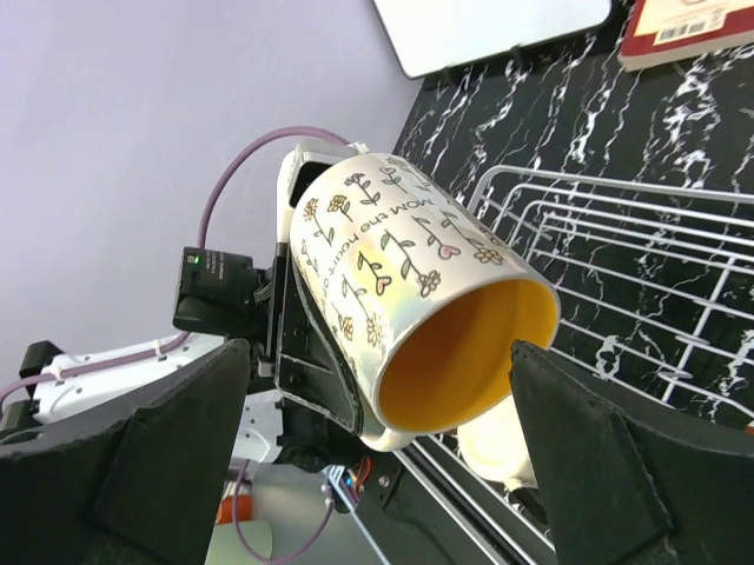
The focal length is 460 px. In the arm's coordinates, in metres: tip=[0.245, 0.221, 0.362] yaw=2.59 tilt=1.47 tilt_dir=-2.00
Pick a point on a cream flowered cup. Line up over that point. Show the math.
Cream flowered cup: at (425, 299)
Where the gripper would land: (733, 466)
Error right in the picture ≈ 0.010 m, after correcting for the viewing angle (in raw pixels, the point is left of the landing spot)
Error up in the picture ≈ 0.018 m
Picture right, in the arm's axes = (cos(yaw), sin(yaw)) = (cos(2.59), sin(2.59)) = (-0.852, 0.524)
Picture up, in the arm's axes = (-sin(yaw), cos(yaw)) = (-0.524, -0.852)
Move = error right · picture right + error up · picture up = 0.010 · (-0.852, 0.524) + 0.018 · (-0.524, -0.852) = (-0.018, -0.010) m
Goal = tip + move = (0.245, 0.221) + (-0.018, -0.010) = (0.227, 0.211) m
Distance to move = √((-0.018)² + (-0.010)²) = 0.021 m
Lined up already (within 0.02 m)? 0.021 ≥ 0.02, so no
